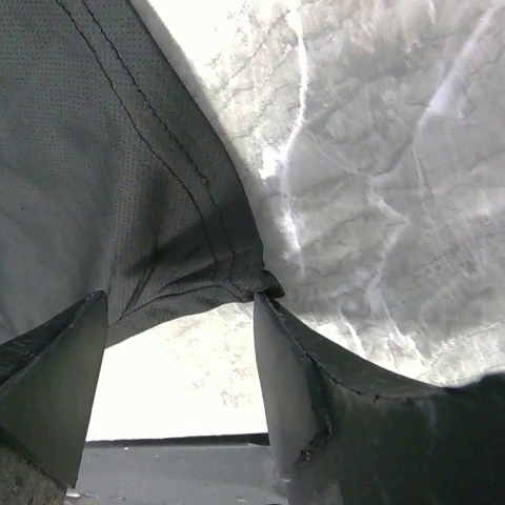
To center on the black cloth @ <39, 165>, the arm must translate left.
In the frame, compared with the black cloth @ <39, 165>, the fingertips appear lower.
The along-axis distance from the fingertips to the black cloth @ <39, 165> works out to 4.0 cm.
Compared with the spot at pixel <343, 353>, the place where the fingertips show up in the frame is higher.
